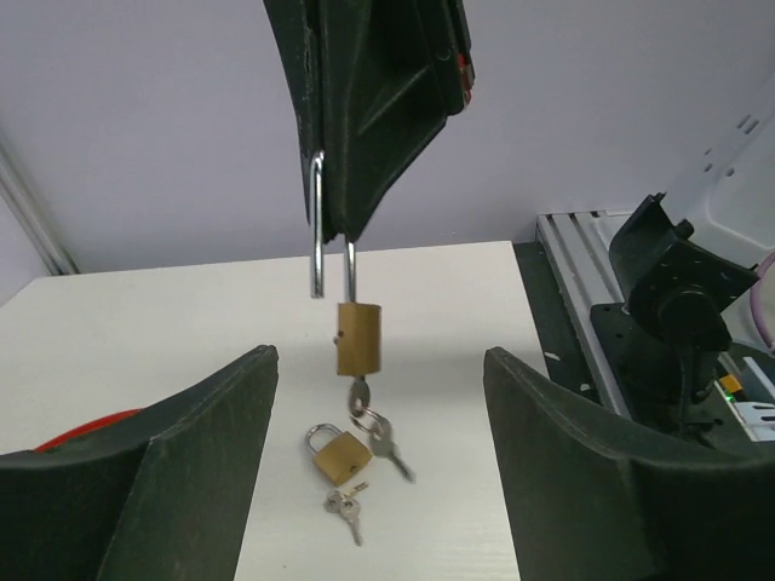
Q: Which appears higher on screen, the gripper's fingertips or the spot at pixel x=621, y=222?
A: The spot at pixel x=621, y=222 is higher in the picture.
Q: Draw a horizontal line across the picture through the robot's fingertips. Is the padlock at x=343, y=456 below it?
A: Yes.
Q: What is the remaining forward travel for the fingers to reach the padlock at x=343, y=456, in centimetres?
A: The padlock at x=343, y=456: 5.6 cm.
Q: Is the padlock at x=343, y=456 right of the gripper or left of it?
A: Hmm, left.
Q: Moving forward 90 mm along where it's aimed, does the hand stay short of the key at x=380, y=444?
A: No
